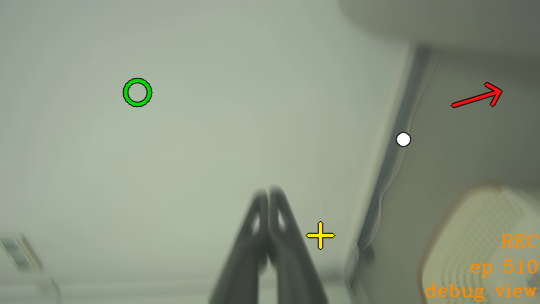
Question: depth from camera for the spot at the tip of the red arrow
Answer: 495 mm

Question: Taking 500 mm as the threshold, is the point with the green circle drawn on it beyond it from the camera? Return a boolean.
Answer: true

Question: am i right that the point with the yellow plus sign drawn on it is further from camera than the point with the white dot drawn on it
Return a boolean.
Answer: true

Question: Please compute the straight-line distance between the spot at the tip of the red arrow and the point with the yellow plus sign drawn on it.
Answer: 710 mm

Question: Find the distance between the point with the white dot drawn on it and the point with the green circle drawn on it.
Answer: 798 mm

